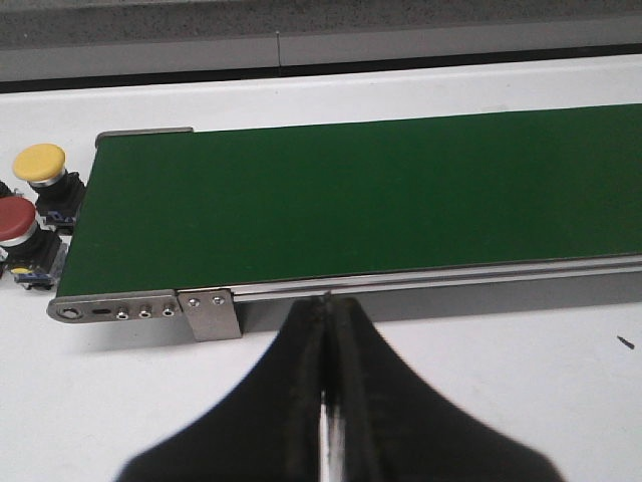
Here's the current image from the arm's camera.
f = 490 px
nearer the camera, pixel column 307, row 444 or pixel column 404, row 283:
pixel column 307, row 444
depth excess of pixel column 423, row 105 over pixel column 443, row 295:
6 in
camera-nearest of pixel column 90, row 352 and pixel column 427, row 74:
pixel column 90, row 352
lens-to-pixel column 526, row 348 distance:
14 in
point-to-point distance pixel column 427, row 74–pixel column 423, row 105:
2 in
spatial distance pixel column 526, row 348 to pixel column 307, row 444:
13 in
line length pixel column 90, row 352 to pixel column 443, row 295:
11 in
